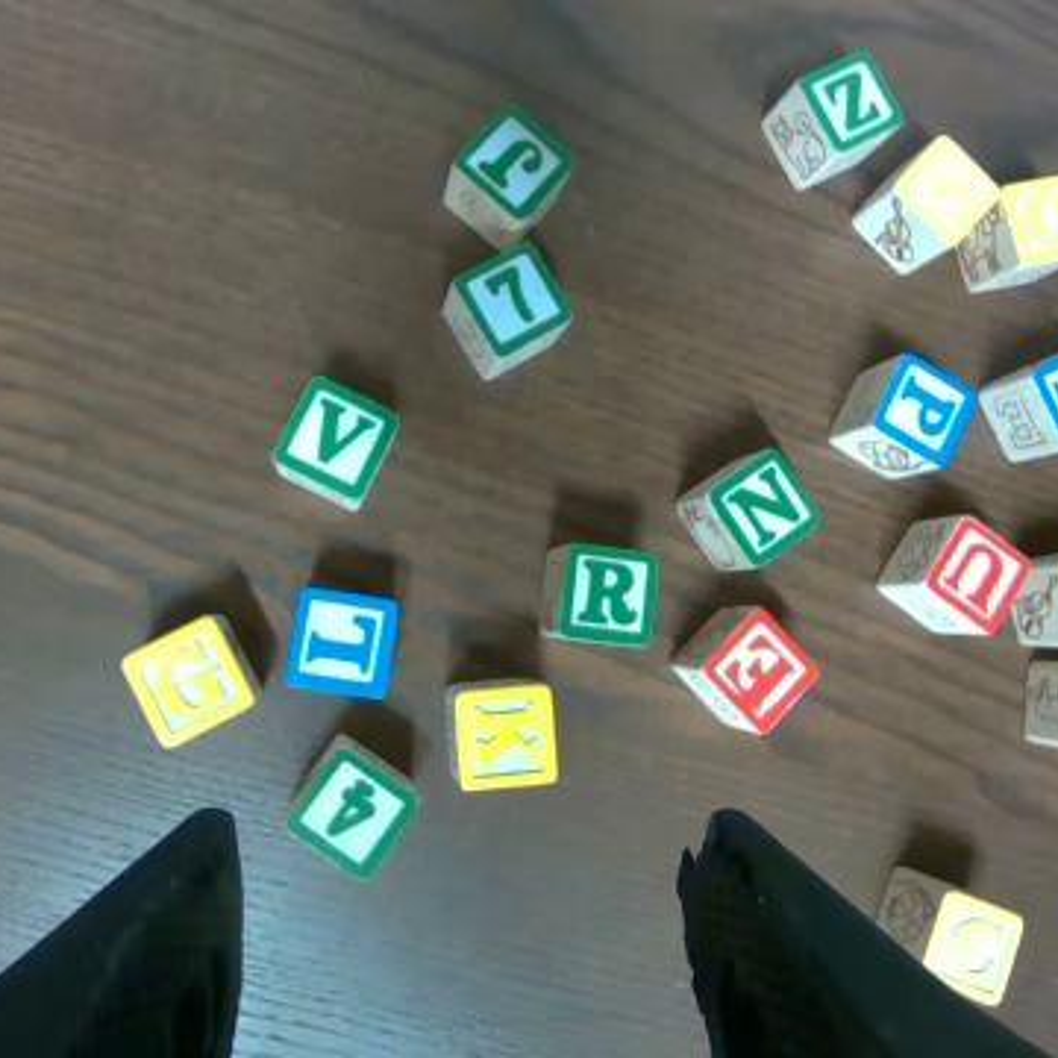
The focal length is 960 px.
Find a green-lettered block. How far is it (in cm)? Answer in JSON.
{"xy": [357, 797], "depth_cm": 28.4}
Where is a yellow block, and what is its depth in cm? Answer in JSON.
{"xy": [195, 686], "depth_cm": 28.1}
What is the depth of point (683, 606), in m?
0.333
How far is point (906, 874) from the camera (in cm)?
33.1
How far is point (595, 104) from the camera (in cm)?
34.5
